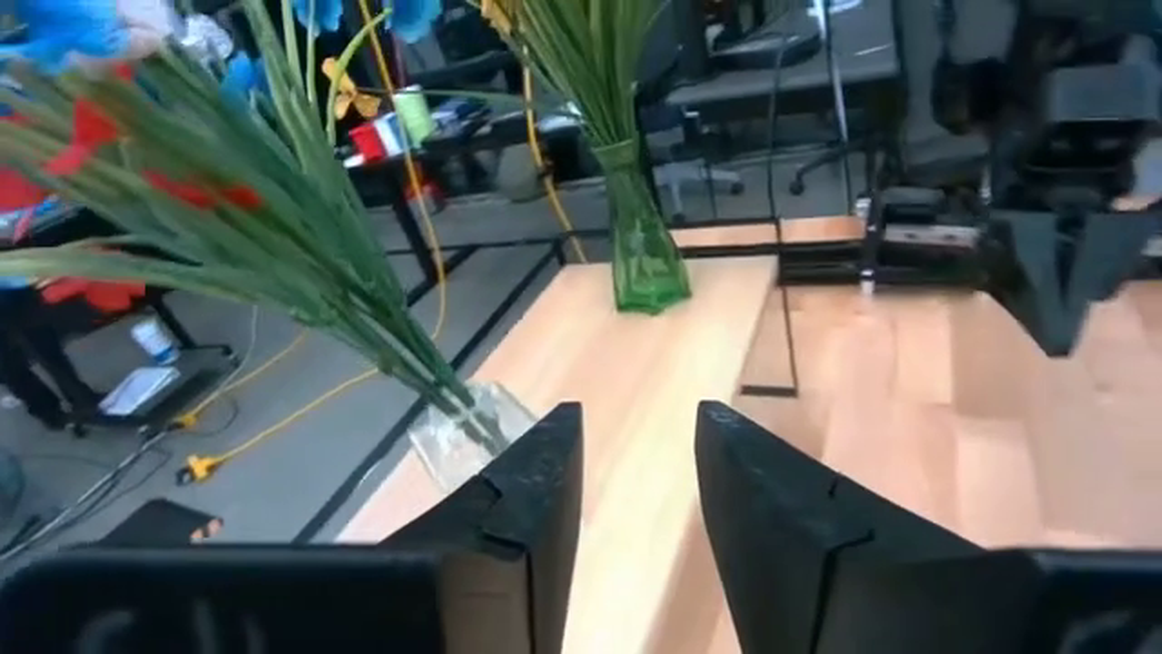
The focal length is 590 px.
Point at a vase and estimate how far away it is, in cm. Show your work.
Pixel: (650, 282)
Edges: (627, 139), (655, 313)
Apparent size = sqrt((655 - 627)^2 + (313 - 139)^2) = 176 px
Physical size: about 13.2 cm
Distance = focal length * physical size / apparent size = 590 * 13.2 / 176 = 44.2 cm
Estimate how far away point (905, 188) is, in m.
0.605
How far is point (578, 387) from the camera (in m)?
0.401
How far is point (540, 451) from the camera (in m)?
0.084
